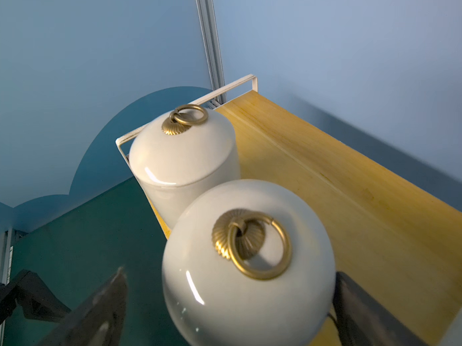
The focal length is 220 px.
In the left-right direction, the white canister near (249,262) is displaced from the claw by 1 cm right.
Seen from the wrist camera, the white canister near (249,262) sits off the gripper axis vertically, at 2 cm up.
